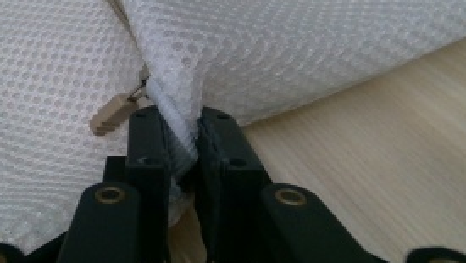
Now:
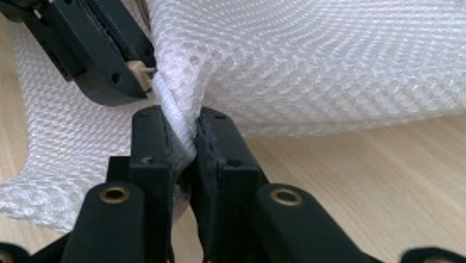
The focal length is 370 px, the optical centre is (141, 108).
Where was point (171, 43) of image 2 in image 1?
moved
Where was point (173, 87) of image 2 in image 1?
moved
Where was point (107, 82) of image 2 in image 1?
moved
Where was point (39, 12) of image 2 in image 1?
moved
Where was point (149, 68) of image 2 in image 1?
moved
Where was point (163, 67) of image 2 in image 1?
moved
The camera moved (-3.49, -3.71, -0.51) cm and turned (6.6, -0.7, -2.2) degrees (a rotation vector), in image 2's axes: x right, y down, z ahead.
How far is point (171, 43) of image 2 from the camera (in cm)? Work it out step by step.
In image 1: it moved, so can't triangulate
Estimated depth ≈ 9.3 cm
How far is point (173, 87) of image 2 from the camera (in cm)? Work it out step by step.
In image 1: it moved, so can't triangulate
Estimated depth ≈ 8.9 cm
